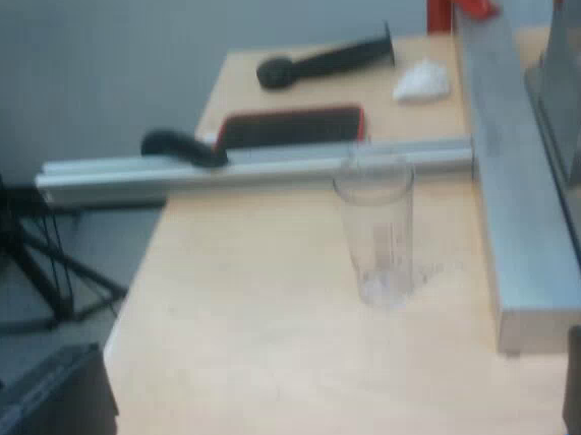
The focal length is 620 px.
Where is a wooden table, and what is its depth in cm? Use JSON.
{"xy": [248, 329], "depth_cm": 46.0}
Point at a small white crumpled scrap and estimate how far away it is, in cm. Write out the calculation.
Location: (423, 80)
Opposite edges: (398, 80), (448, 80)
Span in the image = 448 − 398 = 50 px
True span ≈ 5.1 cm
Distance = focal length × true span ÷ span in the image = 620 × 5.1 ÷ 50 = 63.2 cm
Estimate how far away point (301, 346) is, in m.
0.44
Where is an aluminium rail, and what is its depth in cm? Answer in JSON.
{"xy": [238, 171], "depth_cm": 56.3}
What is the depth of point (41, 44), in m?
1.40
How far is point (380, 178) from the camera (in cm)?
41.6
